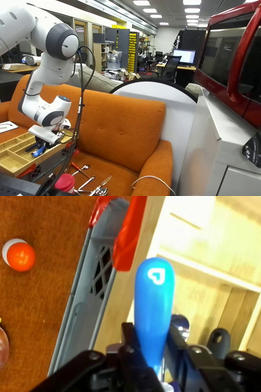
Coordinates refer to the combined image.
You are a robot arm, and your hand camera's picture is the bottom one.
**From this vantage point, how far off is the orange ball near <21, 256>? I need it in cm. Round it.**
about 27 centimetres

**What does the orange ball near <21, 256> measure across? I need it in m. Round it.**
about 0.03 metres

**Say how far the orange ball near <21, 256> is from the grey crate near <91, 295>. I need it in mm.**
about 94 millimetres

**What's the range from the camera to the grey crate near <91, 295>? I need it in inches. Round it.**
about 12 inches

